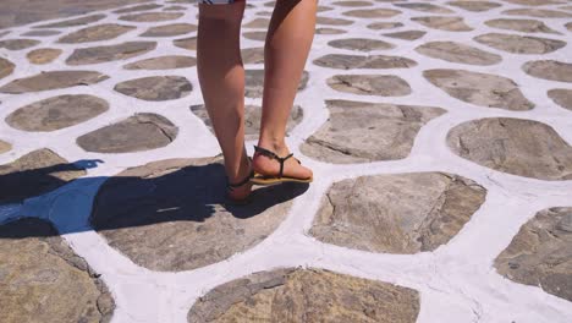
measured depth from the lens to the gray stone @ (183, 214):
214.0 centimetres
